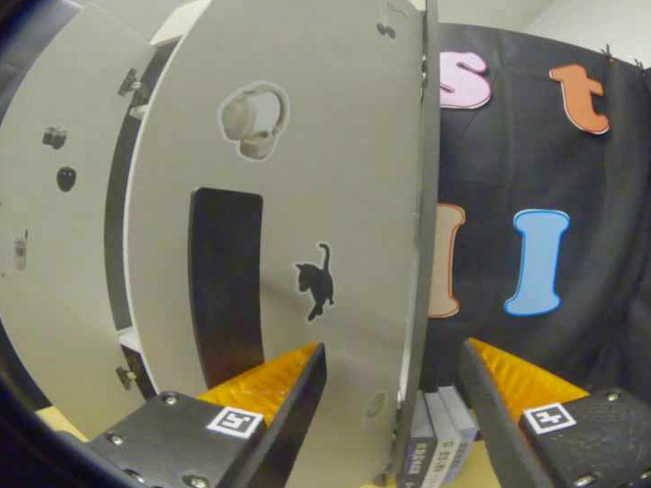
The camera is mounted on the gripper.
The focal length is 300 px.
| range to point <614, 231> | 0.491m |
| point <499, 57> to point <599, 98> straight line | 0.362m |
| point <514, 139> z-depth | 0.577m |
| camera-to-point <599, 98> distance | 0.462m |
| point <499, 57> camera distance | 0.566m |
